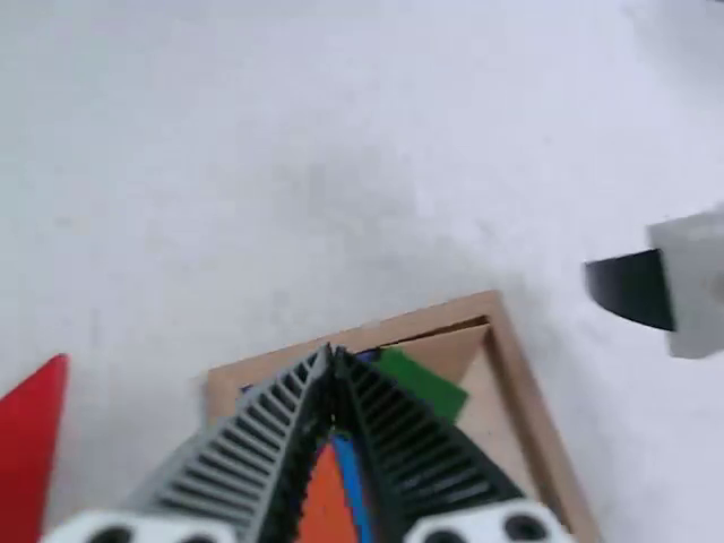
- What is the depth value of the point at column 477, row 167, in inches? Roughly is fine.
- 10 inches from the camera.
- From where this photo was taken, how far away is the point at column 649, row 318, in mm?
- Maybe 152 millimeters.
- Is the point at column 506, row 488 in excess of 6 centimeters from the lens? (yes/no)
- yes
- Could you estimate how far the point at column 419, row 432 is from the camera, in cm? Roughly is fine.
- It's about 10 centimeters away.
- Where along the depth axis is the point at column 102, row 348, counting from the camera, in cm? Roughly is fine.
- I'd say 19 centimeters.
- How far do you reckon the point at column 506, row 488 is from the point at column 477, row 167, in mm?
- My estimate is 195 millimeters.
